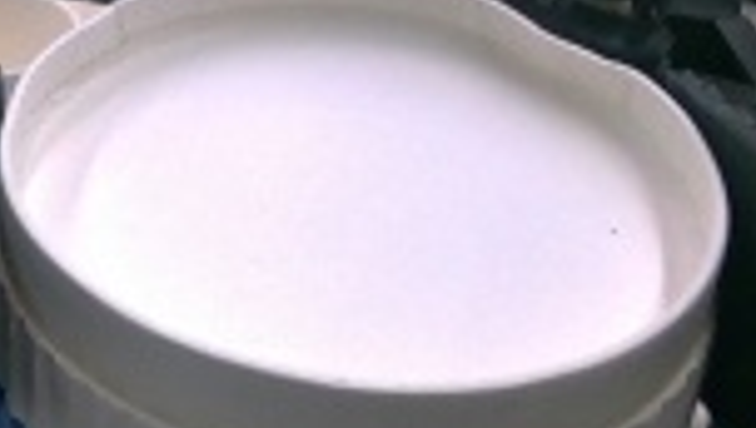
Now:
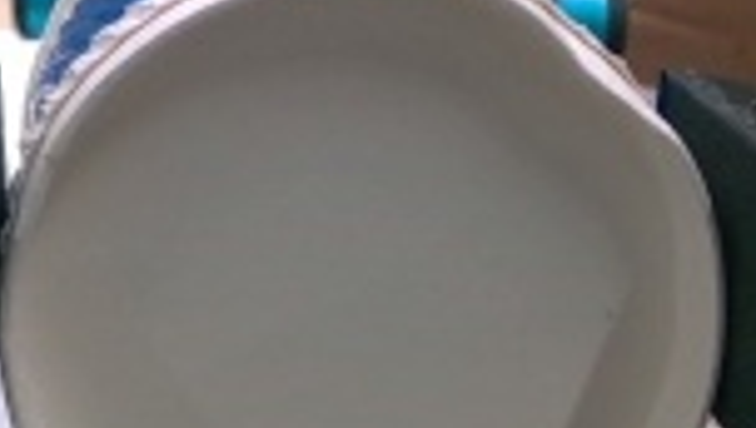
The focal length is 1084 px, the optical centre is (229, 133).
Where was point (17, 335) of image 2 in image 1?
moved
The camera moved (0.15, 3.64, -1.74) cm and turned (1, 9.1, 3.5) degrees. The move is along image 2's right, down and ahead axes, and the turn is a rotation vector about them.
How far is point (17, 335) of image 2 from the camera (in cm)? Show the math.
Same point in image 1: it moved, so can't triangulate
Depth ≈ 9.0 cm
